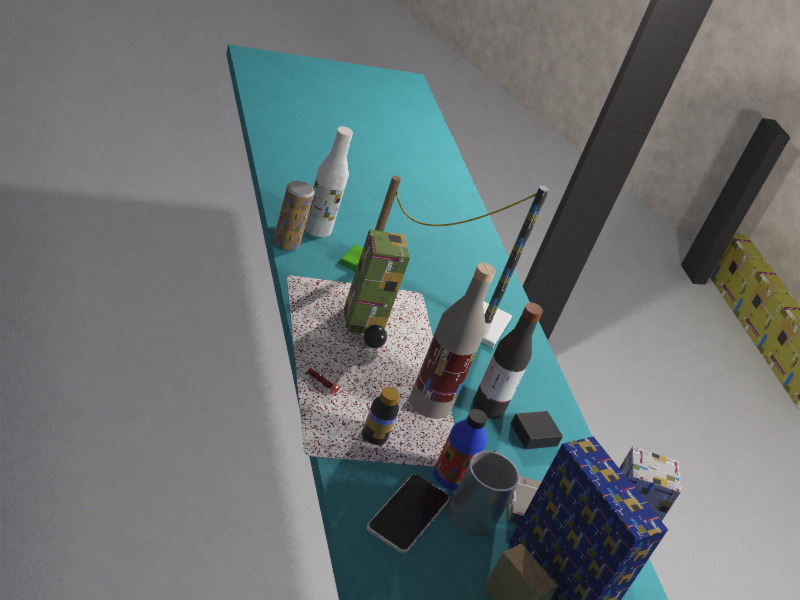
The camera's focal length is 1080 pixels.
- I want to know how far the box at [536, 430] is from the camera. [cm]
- 185 cm
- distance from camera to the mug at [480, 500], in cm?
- 162 cm
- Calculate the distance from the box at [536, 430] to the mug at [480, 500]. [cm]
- 27 cm
